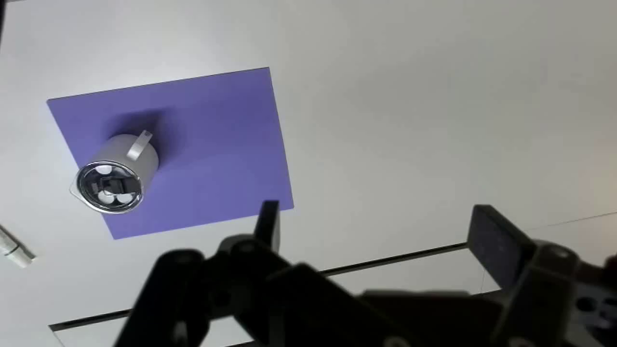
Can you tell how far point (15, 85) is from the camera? 0.495 m
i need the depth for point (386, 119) 0.602 m
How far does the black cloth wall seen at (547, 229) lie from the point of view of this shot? There isn't a black cloth wall in this view.
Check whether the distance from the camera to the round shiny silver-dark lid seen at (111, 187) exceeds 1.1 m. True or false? false
